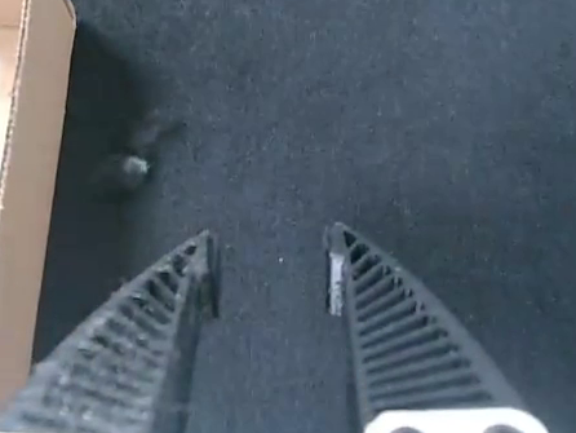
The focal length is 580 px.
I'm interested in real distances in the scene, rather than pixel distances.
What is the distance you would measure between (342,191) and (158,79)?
2.97 inches

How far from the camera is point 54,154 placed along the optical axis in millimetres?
188

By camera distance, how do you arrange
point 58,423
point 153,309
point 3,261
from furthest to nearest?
point 3,261, point 153,309, point 58,423

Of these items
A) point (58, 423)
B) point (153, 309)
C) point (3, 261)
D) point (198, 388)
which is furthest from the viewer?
point (198, 388)

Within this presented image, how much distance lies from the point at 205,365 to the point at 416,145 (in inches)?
4.01

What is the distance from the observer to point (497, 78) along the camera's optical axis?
21.1 centimetres

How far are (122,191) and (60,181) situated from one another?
21 mm

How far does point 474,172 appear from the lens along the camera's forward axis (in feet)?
0.668

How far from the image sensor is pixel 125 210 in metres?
0.192

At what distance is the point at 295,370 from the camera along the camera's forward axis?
18.7 centimetres

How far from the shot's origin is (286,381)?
0.187 m

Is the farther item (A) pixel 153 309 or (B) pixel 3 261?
(B) pixel 3 261

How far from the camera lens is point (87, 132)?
0.196m

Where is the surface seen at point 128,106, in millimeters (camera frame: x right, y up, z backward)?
(-55, 38, -199)

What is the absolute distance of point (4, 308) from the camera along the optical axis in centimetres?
14.8

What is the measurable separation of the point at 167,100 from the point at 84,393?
0.428ft

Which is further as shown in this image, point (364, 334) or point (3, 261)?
point (3, 261)

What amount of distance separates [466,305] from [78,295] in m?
0.125

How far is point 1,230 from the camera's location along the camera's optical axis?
144 millimetres

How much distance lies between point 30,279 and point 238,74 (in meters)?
0.095

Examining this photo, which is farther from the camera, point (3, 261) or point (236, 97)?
point (236, 97)

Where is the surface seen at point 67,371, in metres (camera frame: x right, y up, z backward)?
(-0.034, -0.024, -0.091)

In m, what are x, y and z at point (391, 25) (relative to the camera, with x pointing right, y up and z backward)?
(0.038, 0.070, -0.212)
